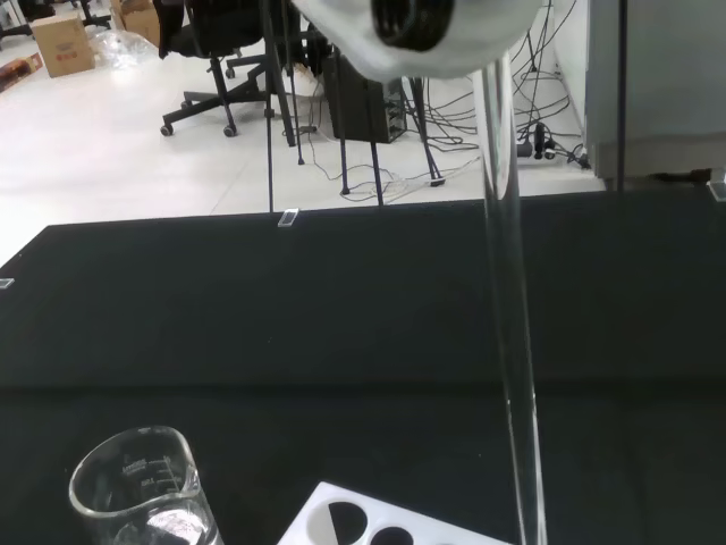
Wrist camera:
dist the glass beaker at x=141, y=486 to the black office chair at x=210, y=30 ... 300 cm
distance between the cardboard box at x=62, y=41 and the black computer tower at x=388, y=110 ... 288 cm
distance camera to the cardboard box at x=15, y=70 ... 484 cm
